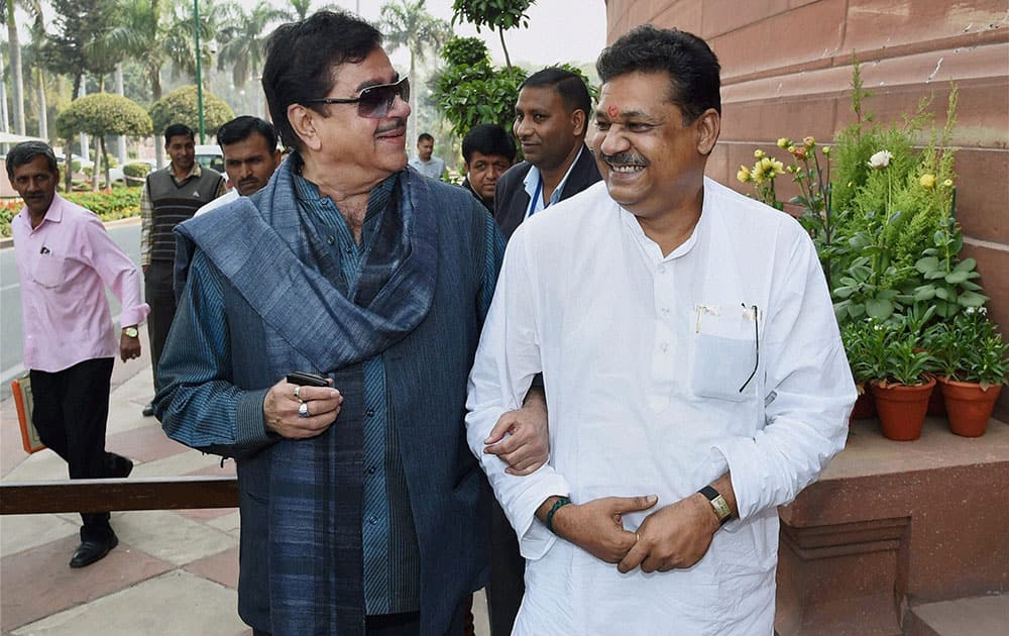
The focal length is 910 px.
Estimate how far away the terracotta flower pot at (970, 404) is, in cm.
305.3
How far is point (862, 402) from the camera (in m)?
3.291
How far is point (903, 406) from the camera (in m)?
3.035
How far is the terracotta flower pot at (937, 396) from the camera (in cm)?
331.6
